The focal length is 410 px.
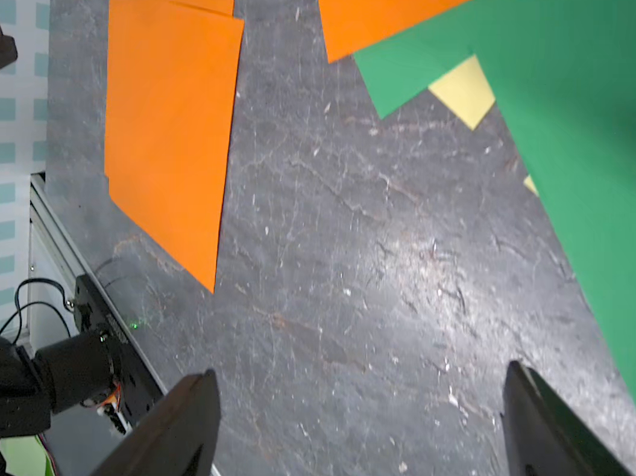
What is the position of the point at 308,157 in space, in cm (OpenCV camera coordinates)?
(-0.5, -4.5, 23.2)

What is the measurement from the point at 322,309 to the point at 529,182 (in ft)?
0.453

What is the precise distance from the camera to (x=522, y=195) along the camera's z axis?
0.154 metres

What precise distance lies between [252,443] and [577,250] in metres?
0.267

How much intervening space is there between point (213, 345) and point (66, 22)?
376mm

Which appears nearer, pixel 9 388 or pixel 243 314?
pixel 243 314

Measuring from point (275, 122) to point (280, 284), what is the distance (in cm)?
9.7

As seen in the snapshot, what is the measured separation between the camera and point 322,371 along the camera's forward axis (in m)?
0.259

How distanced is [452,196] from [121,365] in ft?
1.350

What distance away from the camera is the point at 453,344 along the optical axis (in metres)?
0.192

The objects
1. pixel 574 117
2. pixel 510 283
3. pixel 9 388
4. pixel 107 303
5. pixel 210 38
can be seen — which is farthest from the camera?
pixel 107 303

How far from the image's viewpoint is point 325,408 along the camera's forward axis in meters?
0.263

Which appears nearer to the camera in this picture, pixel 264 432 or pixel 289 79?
pixel 289 79

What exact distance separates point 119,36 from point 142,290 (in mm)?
223

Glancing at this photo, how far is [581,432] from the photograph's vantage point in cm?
6.9

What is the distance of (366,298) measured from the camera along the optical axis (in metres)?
0.222

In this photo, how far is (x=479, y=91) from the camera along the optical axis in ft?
0.514

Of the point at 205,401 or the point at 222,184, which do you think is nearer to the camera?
the point at 205,401

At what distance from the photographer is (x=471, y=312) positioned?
0.181m

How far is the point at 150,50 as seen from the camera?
33.2 cm

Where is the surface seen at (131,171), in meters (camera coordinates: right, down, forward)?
(-0.174, -0.062, 0.393)

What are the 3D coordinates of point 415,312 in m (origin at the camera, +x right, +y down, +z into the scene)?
(0.048, 0.033, 0.203)

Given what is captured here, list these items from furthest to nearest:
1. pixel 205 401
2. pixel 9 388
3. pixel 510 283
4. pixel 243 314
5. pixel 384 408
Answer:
pixel 9 388 → pixel 243 314 → pixel 384 408 → pixel 510 283 → pixel 205 401
